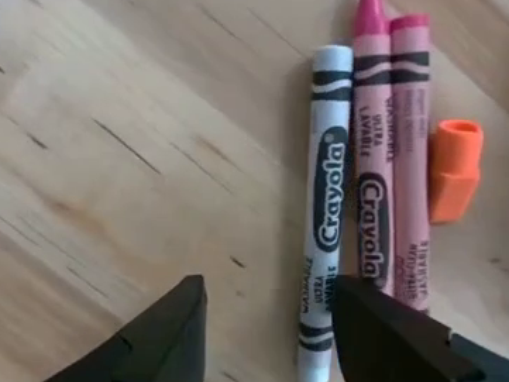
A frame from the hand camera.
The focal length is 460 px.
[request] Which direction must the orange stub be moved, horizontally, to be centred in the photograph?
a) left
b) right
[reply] a
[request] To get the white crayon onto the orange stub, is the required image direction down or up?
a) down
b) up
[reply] b
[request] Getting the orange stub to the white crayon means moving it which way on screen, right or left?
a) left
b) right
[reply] a
